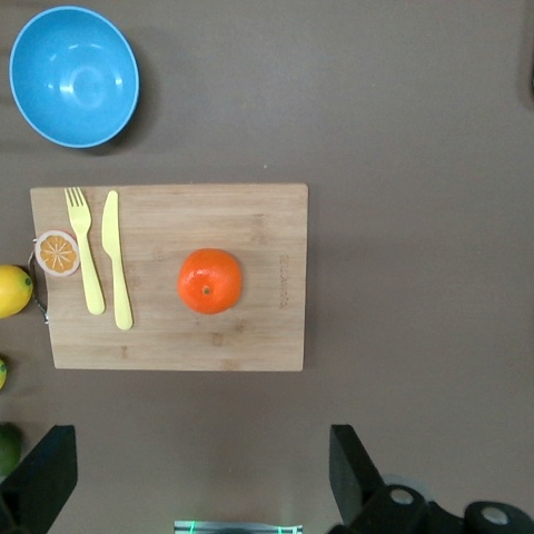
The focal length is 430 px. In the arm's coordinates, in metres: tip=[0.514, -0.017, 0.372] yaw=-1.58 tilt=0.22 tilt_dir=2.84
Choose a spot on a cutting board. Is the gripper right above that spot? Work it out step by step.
Cutting board: pixel (256, 221)
Where the gripper would land: (241, 234)
Offset right in the picture ≈ 0.017 m
Offset up in the picture ≈ 0.015 m
Picture right, in the arm's axes = (cos(yaw), sin(yaw)) = (cos(-1.58), sin(-1.58)) = (-0.009, -1.000)
Picture up, in the arm's axes = (-sin(yaw), cos(yaw)) = (1.000, -0.009)
Move = offset right × picture right + offset up × picture up = 0.017 × (-0.009, -1.000) + 0.015 × (1.000, -0.009) = (0.015, -0.017) m
Goal = tip + move = (0.514, -0.017) + (0.015, -0.017) = (0.529, -0.034) m
Distance to move = √(0.015² + (-0.017)²) = 0.023 m
Lined up (within 0.02 m)? 0.023 ≥ 0.02, so no
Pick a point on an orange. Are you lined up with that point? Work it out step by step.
Orange: pixel (209, 286)
Where the gripper would land: (241, 234)
Offset right in the picture ≈ -0.034 m
Offset up in the picture ≈ -0.045 m
Picture right, in the arm's axes = (cos(yaw), sin(yaw)) = (cos(-1.58), sin(-1.58)) = (-0.009, -1.000)
Picture up, in the arm's axes = (-sin(yaw), cos(yaw)) = (1.000, -0.009)
Move = offset right × picture right + offset up × picture up = -0.034 × (-0.009, -1.000) + (-0.045) × (1.000, -0.009) = (-0.045, 0.034) m
Goal = tip + move = (0.514, -0.017) + (-0.045, 0.034) = (0.469, 0.017) m
Distance to move = √((-0.045)² + 0.034²) = 0.056 m
Lined up (within 0.02 m)? 0.056 ≥ 0.02, so no
